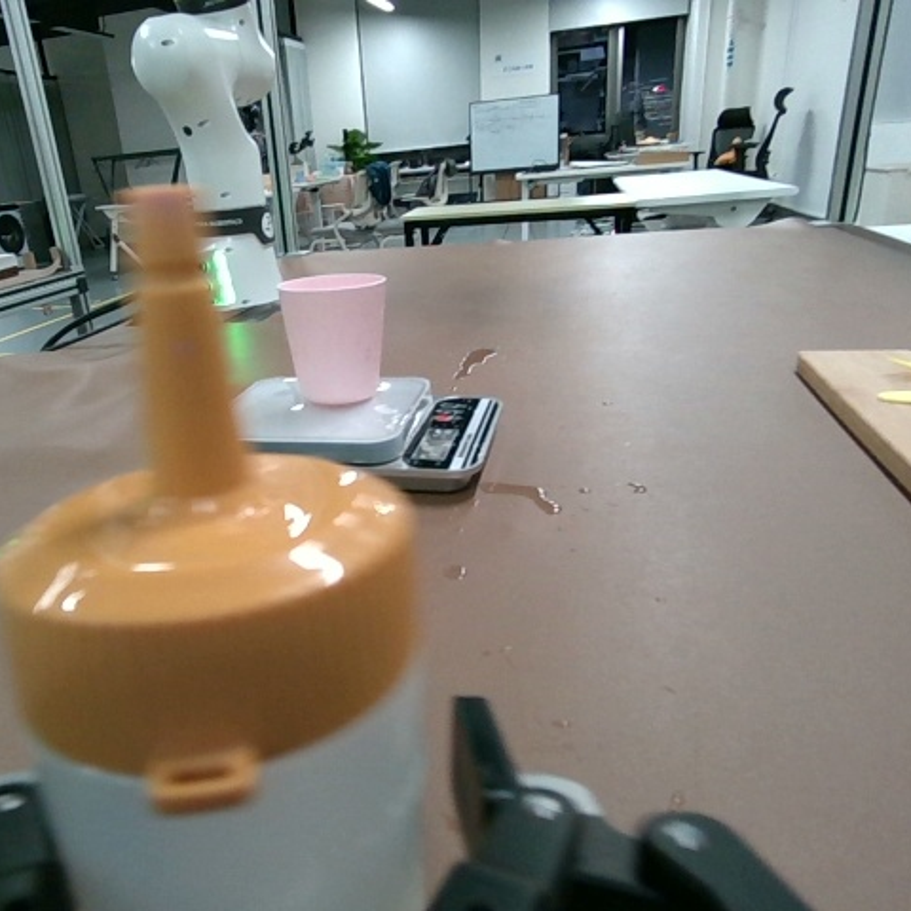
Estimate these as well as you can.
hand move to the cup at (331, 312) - 0.1 cm right, then 11.8 cm up, then 34.0 cm forward.
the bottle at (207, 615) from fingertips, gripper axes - 0.5 cm left, then 5.3 cm up, then 8.3 cm back.
